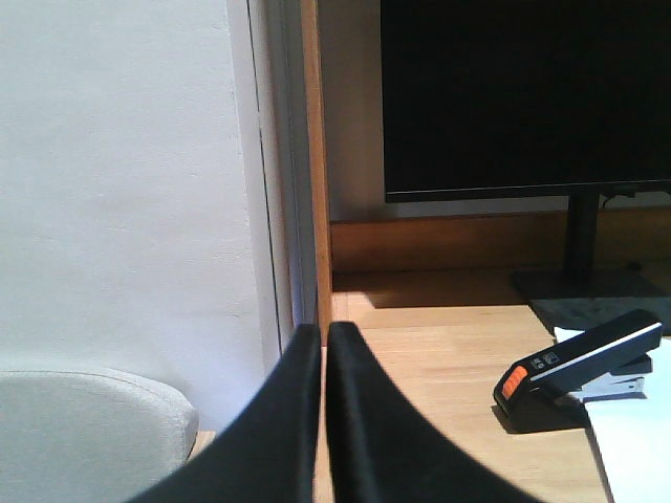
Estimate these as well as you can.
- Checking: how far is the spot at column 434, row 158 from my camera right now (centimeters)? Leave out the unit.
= 57.3
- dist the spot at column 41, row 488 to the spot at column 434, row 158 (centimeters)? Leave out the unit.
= 54.2
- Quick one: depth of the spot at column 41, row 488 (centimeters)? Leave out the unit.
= 53.2
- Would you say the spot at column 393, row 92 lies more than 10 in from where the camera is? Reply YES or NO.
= YES
